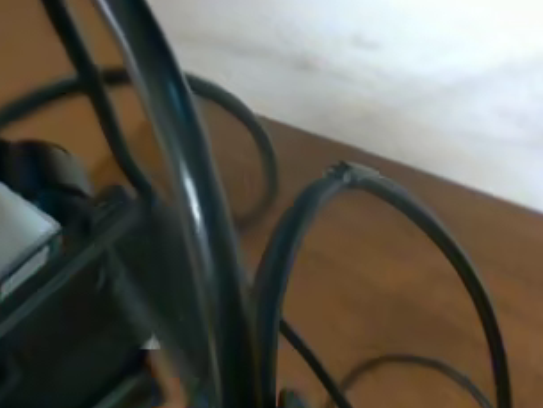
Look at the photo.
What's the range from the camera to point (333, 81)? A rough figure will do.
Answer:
about 68 centimeters
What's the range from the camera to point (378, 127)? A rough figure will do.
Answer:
about 68 centimeters
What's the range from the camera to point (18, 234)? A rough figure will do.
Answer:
about 20 centimeters
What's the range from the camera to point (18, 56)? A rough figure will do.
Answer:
about 85 centimeters
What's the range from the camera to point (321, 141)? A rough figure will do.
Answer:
about 79 centimeters
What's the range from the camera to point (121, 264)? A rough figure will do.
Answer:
about 16 centimeters
